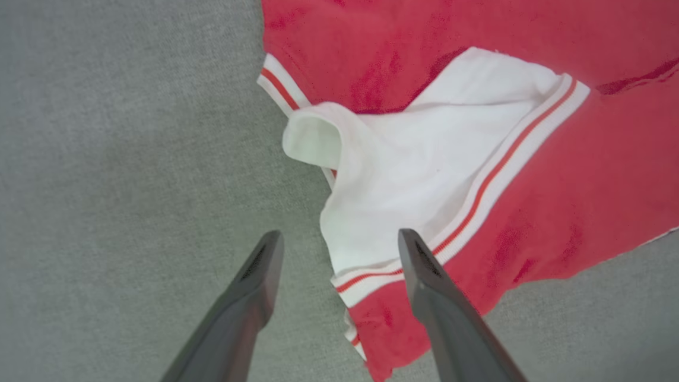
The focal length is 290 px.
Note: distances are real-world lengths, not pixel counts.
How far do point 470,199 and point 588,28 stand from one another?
0.429ft

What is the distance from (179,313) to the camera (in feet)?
0.623

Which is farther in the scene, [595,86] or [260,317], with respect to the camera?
[595,86]

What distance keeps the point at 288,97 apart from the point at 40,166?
16.8 cm

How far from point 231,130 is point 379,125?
9.2 cm

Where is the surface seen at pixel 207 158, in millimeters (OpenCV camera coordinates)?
(-84, -21, 184)

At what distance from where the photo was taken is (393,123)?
168 millimetres

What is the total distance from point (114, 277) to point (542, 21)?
1.047 feet

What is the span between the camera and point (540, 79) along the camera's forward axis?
174 mm

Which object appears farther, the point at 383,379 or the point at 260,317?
the point at 383,379

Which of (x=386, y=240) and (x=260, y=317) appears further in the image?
(x=386, y=240)

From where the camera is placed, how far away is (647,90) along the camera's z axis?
17.0 cm

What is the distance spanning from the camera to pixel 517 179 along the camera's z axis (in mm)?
180

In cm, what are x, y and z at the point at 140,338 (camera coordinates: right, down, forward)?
(-13.3, 9.9, 19.1)

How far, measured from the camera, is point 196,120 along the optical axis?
18.2 centimetres

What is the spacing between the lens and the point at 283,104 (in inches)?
6.80

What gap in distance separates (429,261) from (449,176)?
0.102 metres

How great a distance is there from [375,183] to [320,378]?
5.40 inches

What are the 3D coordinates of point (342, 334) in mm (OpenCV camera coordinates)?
(1, 95, 192)

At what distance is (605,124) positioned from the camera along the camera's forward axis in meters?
0.175

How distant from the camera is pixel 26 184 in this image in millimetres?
184
